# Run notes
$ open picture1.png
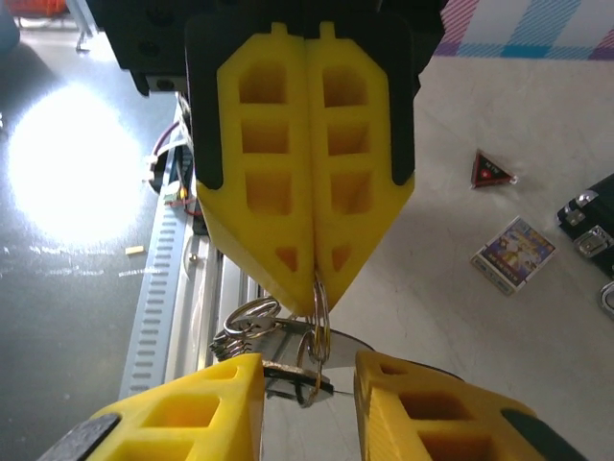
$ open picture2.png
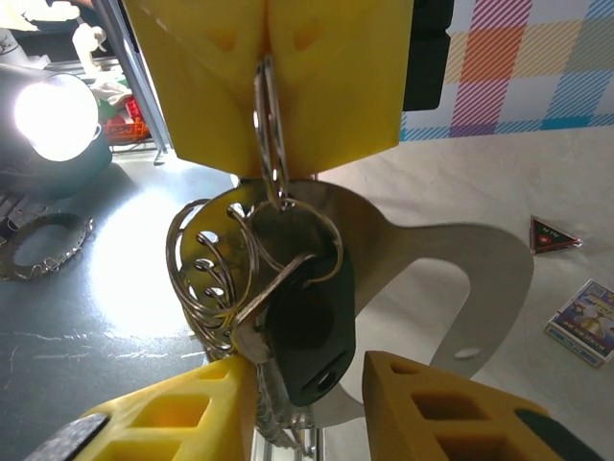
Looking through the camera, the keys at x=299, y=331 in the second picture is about 3.2 in away.
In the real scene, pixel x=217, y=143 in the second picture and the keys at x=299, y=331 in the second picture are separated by 1.7 in, point to point.
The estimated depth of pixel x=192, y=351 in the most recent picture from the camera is 17.4 in.
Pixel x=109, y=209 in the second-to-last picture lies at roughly 18.3 in from the camera.
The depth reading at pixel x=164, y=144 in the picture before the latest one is 20.3 in.
